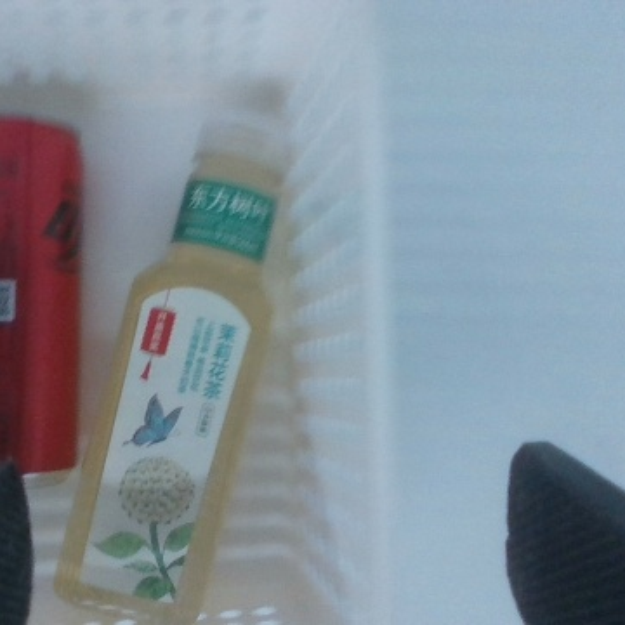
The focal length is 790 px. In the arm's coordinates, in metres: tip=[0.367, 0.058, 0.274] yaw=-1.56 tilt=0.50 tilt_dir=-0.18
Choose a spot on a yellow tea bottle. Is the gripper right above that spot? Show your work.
Yellow tea bottle: at (184, 393)
Spot straight below the gripper: (218, 457)
Gap right in the image ~ -0.012 m
Gap up in the image ~ 0.024 m
Image right, in the arm's axes = (cos(yaw), sin(yaw)) = (cos(-1.56), sin(-1.56)) = (0.011, -1.000)
Image up, in the arm's axes = (-sin(yaw), cos(yaw)) = (1.000, 0.011)
Move = gap right * image right + gap up * image up = -0.012 * (0.011, -1.000) + 0.024 * (1.000, 0.011) = (0.024, 0.012) m
Goal = tip + move = (0.367, 0.058) + (0.024, 0.012) = (0.391, 0.070) m
Length of the move = sqrt(0.024**2 + 0.012**2) = 0.027 m
Lined up (within 0.02 m)? 0.027 >= 0.02, so no
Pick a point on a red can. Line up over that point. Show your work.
Red can: at (11, 287)
Spot straight below the gripper: (218, 457)
Gap right in the image ~ -0.077 m
Gap up in the image ~ 0.068 m
Image right, in the arm's axes = (cos(yaw), sin(yaw)) = (cos(-1.56), sin(-1.56)) = (0.011, -1.000)
Image up, in the arm's axes = (-sin(yaw), cos(yaw)) = (1.000, 0.011)
Move = gap right * image right + gap up * image up = -0.077 * (0.011, -1.000) + 0.068 * (1.000, 0.011) = (0.067, 0.078) m
Goal = tip + move = (0.367, 0.058) + (0.067, 0.078) = (0.434, 0.136) m
Length of the move = sqrt(0.067**2 + 0.078**2) = 0.103 m
Lined up before moving (within 0.02 m)? 0.103 >= 0.02, so no
